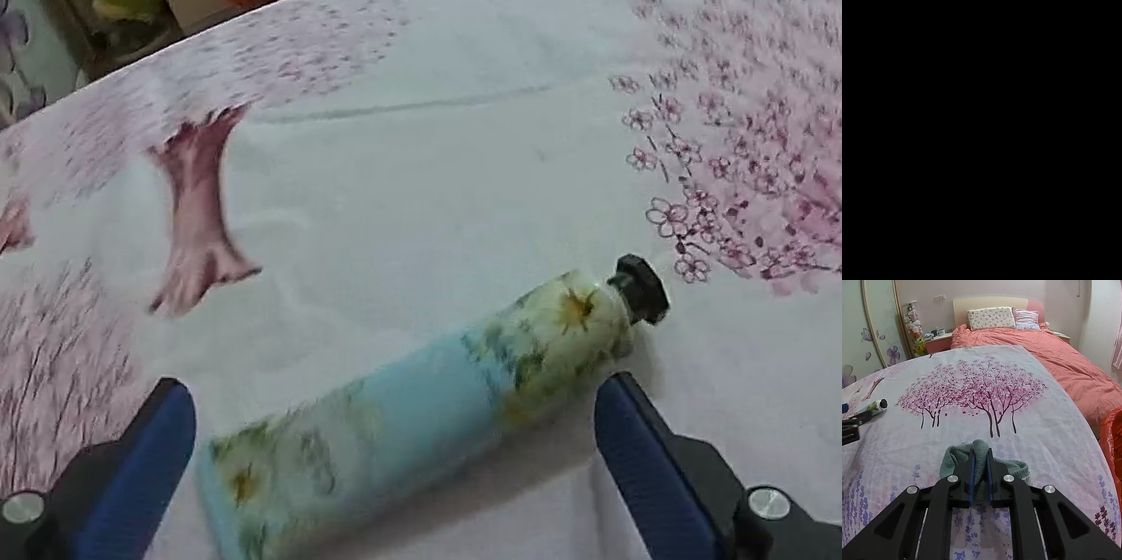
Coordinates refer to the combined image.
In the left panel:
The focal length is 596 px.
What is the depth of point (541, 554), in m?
0.105
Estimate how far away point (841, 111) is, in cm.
15.7
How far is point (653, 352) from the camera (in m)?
0.127
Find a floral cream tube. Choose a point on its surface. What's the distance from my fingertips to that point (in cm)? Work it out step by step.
Where the fingertips would meet: pixel (396, 390), depth ≈ 13.1 cm
Floral cream tube: pixel (411, 418), depth ≈ 11.8 cm
Ahead = object depth - fingertip depth = 11.8 - 13.1 = -1.3 cm
Right of the fingertips ≈ 0.3 cm
Down from the fingertips ≈ 0.3 cm
Total distance = √(ahead² + right² + down²) = √((-1.3)² + 0.3² + 0.3²) = 1.4 cm
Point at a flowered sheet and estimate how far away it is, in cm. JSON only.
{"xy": [498, 110], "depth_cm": 19.0}
